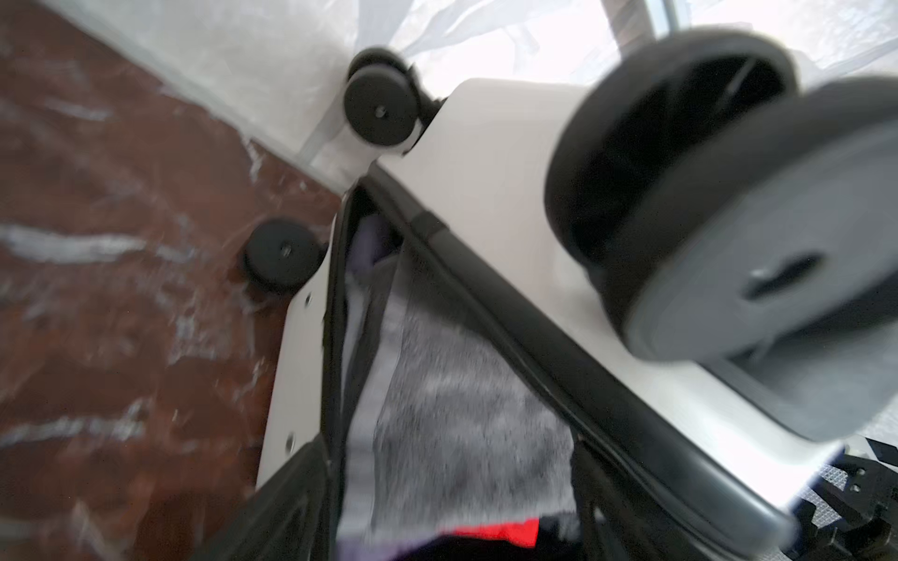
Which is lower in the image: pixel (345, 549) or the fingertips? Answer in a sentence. In the image, pixel (345, 549) appears lower than the fingertips.
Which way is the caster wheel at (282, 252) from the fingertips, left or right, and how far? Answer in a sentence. Compared with the fingertips, the caster wheel at (282, 252) sits off to the side by 14.1 cm to the left.
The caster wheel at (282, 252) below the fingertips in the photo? No.
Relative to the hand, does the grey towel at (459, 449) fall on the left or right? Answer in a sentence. With respect to the fingers, the grey towel is located on the right.
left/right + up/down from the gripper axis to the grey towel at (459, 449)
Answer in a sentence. In the gripper's frame, pointing the fingers straight at the grey towel at (459, 449) calls for a shift of 1.1 cm to the right and 12.7 cm down.
